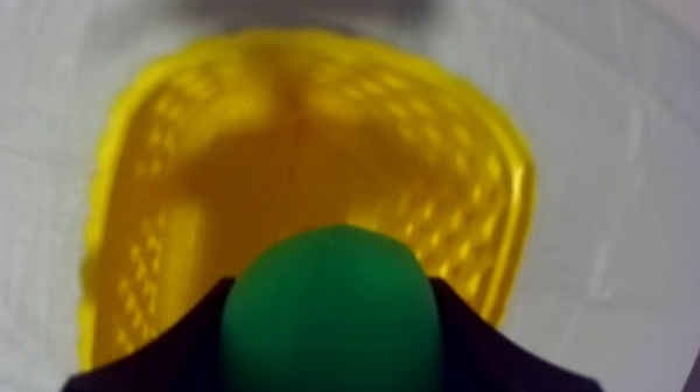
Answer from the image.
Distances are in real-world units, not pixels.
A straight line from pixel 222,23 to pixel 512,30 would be 0.188 m long.
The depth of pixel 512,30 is 0.280 m.
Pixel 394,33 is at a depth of 0.259 m.
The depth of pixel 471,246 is 0.221 m.
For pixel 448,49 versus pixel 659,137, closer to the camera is pixel 448,49.
